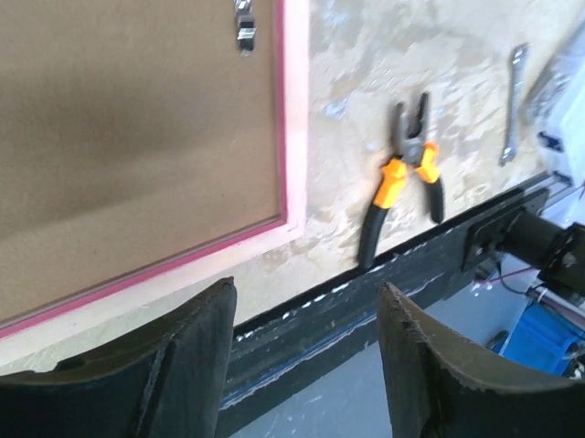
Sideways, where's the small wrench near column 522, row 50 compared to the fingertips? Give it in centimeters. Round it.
18 right
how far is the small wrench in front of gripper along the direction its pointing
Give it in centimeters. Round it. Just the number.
26
